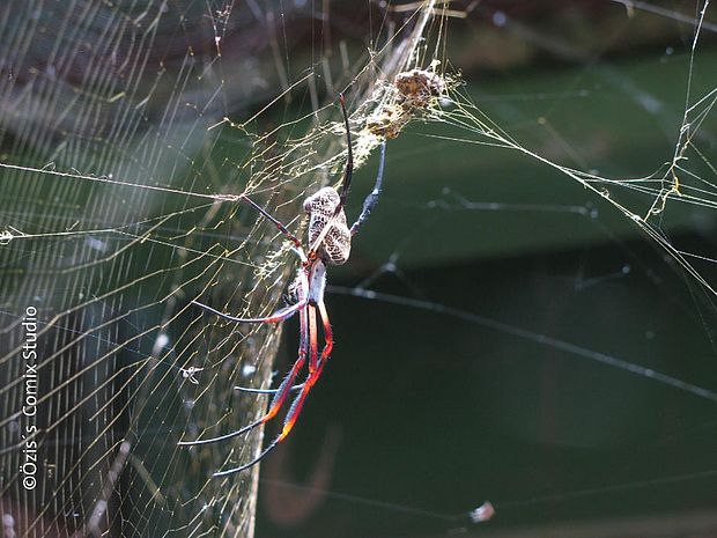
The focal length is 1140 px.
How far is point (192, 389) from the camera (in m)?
0.35
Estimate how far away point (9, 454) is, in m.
0.37
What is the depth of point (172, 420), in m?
0.36
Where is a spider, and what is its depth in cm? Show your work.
Position in the image: (308, 293)
Edge pixels: (249, 466), (342, 95)
Size in the image = sqrt((342 - 249)^2 + (466 - 95)^2) = 382 px
Physical size: about 9.5 cm
Depth = focal length * physical size / size in the image = 1140 * 9.5 / 382 = 28.4 cm
